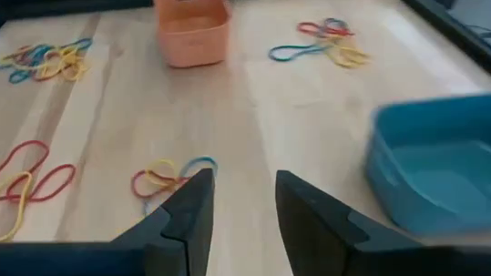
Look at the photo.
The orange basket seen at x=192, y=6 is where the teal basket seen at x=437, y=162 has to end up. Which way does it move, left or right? left
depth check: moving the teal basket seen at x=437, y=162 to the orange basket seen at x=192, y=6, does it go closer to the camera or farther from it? farther
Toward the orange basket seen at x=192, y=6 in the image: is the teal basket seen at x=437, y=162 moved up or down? up
